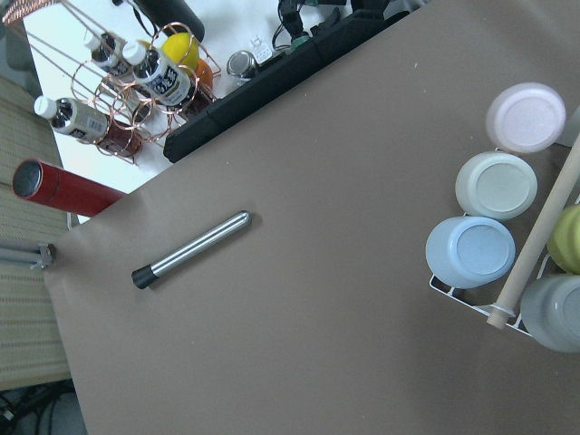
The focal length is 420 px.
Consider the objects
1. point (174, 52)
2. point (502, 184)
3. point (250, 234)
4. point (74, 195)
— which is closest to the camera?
point (502, 184)

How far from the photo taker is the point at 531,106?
0.378 metres

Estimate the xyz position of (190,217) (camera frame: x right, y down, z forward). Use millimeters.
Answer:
(-155, -3, 657)

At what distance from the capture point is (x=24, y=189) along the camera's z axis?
24.38 inches

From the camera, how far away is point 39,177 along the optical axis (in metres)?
0.613

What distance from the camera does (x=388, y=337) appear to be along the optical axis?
0.533 meters

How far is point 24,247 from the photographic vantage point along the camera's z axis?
0.701 metres

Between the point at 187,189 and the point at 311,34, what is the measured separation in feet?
1.141

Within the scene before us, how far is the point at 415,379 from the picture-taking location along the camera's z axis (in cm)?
51.4

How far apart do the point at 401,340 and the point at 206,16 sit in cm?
71.1

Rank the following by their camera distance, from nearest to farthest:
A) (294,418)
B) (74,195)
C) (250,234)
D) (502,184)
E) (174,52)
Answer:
(502,184), (294,418), (250,234), (74,195), (174,52)

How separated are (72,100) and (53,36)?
0.457 metres

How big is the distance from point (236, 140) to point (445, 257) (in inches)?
15.20

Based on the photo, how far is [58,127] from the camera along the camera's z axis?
2.264 feet

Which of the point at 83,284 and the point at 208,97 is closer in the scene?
the point at 83,284

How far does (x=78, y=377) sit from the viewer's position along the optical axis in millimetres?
671

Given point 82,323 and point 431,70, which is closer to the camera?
point 431,70

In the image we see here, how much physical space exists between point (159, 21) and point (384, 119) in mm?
461

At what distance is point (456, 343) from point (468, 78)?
34.4 cm

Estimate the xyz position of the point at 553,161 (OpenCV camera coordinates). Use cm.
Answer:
(31.8, -7.1, 50.9)

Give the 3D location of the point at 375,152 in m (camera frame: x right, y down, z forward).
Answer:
(0.118, -0.093, 0.583)

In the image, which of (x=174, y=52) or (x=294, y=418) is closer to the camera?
(x=294, y=418)

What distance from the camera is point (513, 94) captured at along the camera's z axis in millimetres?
383
